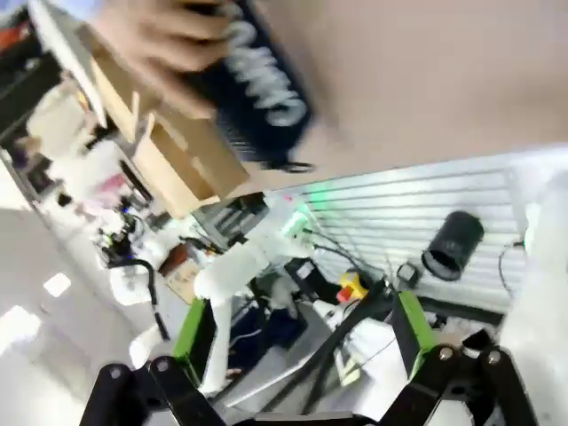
the spot at (69, 337) depth from viewpoint: 9.1 feet
the spot at (336, 273) or the spot at (7, 238) in front: the spot at (336, 273)
measured distance the spot at (516, 200) to the spot at (69, 337): 12.4 feet
